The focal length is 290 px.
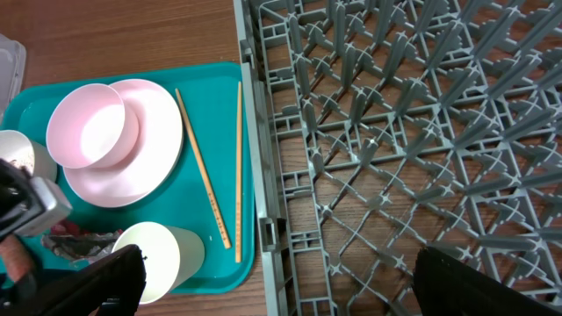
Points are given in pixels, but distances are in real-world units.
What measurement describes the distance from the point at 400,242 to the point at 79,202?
1.417 ft

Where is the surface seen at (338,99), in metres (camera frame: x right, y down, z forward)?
(0.078, -0.074, 0.371)

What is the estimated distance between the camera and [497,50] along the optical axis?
0.351 m

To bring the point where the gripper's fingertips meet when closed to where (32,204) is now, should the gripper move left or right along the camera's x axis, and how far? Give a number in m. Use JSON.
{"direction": "left", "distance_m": 0.215}

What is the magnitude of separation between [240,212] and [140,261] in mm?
261

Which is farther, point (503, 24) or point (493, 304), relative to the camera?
point (503, 24)

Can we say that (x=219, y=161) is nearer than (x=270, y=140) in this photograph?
No

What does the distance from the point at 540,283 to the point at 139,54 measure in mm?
592

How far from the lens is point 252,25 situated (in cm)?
36.9

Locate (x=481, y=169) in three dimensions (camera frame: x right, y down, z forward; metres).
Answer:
(0.221, 0.015, 0.307)

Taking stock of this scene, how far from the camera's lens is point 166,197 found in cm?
38.2

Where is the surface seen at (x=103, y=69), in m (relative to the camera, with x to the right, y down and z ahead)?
(-0.287, -0.142, 0.463)

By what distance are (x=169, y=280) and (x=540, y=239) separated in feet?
1.194

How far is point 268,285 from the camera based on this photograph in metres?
0.238

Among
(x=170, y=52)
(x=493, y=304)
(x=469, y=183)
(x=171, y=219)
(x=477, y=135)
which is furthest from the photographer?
(x=170, y=52)

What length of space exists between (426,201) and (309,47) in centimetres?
24.4

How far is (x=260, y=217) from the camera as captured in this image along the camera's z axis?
25.3 centimetres

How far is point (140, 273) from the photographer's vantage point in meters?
0.095

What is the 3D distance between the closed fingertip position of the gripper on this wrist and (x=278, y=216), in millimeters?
200

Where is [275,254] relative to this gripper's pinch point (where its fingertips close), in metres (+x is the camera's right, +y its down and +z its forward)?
(-0.003, 0.054, 0.161)

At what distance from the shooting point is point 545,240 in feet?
0.912

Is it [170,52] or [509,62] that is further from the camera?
[170,52]

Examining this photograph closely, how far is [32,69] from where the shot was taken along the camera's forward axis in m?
0.491

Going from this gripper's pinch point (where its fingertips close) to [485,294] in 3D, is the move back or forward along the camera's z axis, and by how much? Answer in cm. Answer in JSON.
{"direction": "back", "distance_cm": 3.0}

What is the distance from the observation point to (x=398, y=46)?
0.292 m

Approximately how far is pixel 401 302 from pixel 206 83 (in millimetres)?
369

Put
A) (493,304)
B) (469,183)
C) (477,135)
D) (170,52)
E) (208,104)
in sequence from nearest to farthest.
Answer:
(493,304) < (477,135) < (469,183) < (208,104) < (170,52)
